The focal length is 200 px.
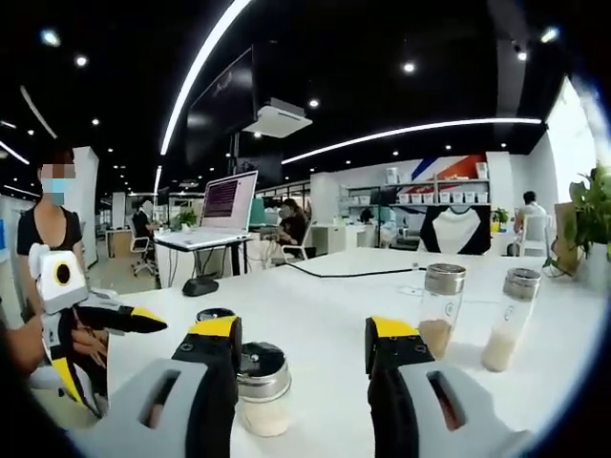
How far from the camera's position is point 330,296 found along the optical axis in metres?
0.451

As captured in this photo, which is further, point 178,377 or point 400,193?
point 400,193

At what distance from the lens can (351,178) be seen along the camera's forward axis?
217.02 inches

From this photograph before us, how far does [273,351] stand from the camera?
123 mm

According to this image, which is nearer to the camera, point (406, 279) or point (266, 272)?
point (406, 279)

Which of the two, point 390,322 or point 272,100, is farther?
point 272,100

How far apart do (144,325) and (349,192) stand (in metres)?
5.758

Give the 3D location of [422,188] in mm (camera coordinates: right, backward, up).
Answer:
(2945, -4311, 991)

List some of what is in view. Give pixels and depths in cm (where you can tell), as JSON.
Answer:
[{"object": "steel-lidded bottle", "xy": [260, 389], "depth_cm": 9.4}, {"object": "person", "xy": [48, 225]}, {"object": "black cable", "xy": [340, 276]}]

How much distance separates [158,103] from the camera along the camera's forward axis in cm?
218.8

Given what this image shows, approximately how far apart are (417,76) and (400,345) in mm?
3328

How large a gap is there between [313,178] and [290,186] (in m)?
0.711

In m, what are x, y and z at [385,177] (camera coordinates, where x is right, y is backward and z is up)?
(2.207, -5.026, 1.366)

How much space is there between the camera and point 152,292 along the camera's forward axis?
39.4 cm

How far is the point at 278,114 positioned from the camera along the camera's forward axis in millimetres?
2684

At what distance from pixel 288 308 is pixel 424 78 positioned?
3.335 metres

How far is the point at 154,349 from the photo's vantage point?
0.191 meters

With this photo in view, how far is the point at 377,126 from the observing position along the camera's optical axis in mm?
3676
